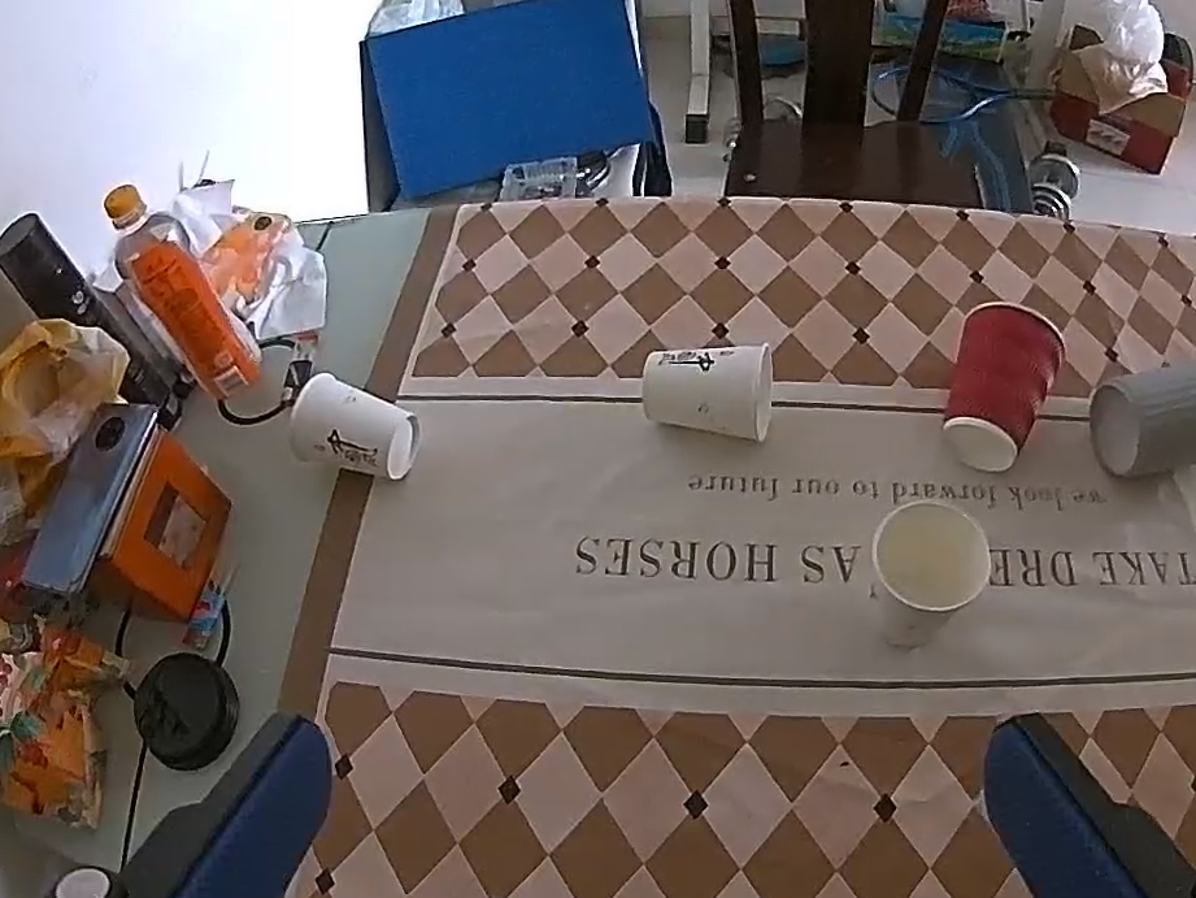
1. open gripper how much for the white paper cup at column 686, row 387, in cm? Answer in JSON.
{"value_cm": 6.0}
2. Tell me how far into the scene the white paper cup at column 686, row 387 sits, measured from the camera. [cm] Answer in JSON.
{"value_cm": 58.1}
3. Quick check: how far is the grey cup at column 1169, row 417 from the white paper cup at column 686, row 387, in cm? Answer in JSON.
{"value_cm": 37.7}
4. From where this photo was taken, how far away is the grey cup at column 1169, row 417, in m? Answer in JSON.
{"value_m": 0.518}
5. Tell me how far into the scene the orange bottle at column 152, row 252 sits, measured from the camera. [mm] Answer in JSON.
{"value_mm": 526}
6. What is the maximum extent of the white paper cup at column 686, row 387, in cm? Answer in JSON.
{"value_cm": 9.6}
